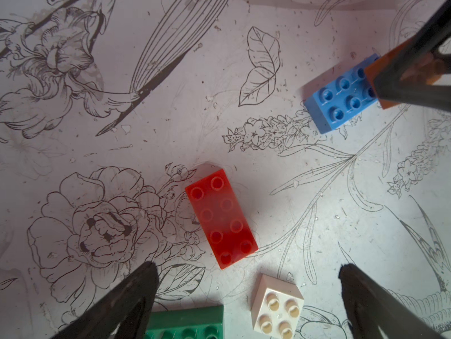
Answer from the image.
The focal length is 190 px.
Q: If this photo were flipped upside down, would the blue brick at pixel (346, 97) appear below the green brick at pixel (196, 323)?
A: yes
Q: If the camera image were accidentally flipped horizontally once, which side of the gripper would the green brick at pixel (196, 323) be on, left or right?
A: right
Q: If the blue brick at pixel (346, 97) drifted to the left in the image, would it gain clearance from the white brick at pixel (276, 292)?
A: no
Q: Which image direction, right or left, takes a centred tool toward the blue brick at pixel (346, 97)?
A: right
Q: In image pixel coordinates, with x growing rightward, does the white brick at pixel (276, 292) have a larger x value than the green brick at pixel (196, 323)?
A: yes
